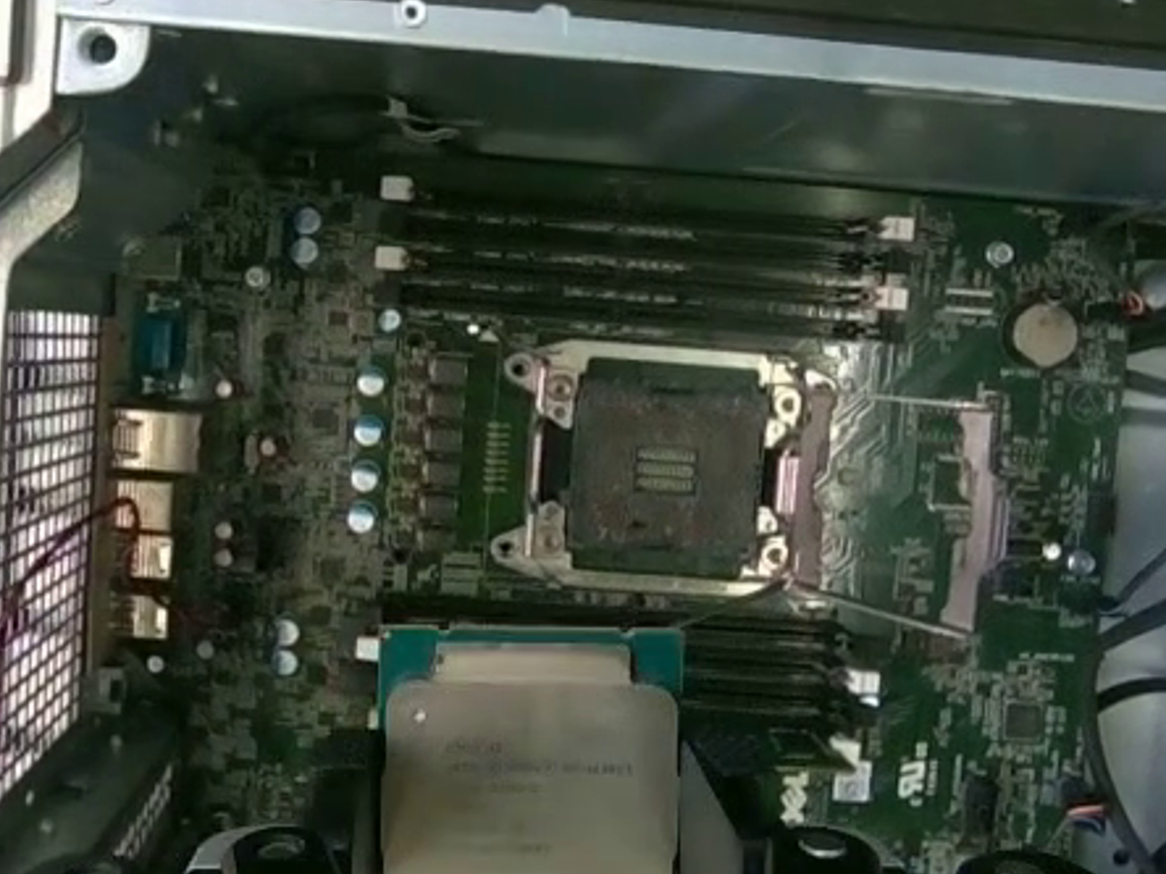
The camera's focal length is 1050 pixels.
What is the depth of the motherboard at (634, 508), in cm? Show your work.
Actual span ≈ 30.4 cm
Endpoints: (115, 469), (1103, 544)
Apparent span = √((1103 - 115)² + (544 - 469)²) = 991 px
Distance = focal length · actual span / apparent span = 1050 · 30.4 / 991 = 32.2 cm
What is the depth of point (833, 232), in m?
0.32
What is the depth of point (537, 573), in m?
0.32
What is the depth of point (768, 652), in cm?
32.3
